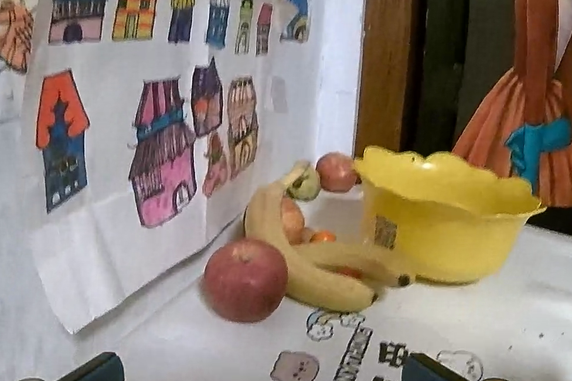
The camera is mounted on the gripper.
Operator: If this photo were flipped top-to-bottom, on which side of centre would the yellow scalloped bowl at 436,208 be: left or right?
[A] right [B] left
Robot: [A] right
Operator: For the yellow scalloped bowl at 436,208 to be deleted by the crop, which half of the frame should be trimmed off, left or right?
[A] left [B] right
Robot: [B] right
